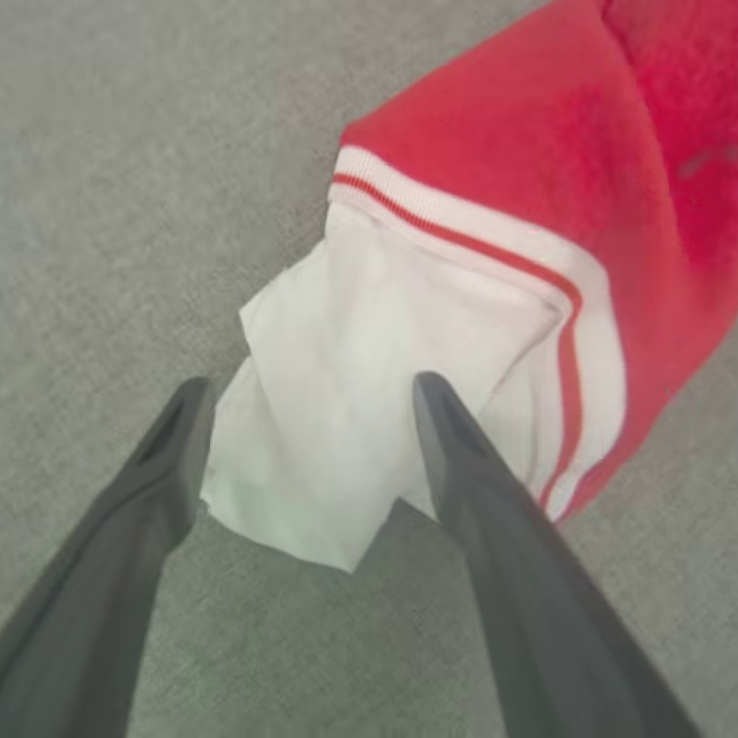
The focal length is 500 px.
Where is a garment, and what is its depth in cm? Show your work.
Pixel: (567, 186)
Endpoints: (448, 64), (692, 371)
Apparent size = √((692 − 448)² + (371 − 64)²) = 392 px
True size ≈ 11.1 cm
Distance = focal length × true size / apparent size = 500 × 11.1 / 392 = 14.2 cm
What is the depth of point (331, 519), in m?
0.12
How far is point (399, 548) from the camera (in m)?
0.13
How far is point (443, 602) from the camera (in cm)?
13.2
